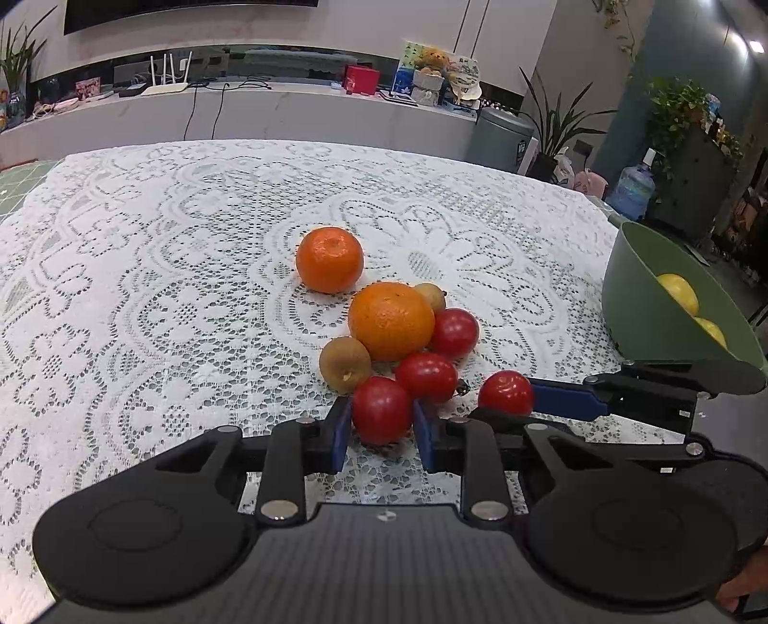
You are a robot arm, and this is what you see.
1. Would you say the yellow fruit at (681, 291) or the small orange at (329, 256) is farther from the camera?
the yellow fruit
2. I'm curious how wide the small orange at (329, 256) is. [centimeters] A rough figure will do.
4 cm
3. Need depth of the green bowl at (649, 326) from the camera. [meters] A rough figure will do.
0.21 m
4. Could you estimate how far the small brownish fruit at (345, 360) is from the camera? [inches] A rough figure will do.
7 in
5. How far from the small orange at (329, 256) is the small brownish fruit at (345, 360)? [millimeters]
73 mm
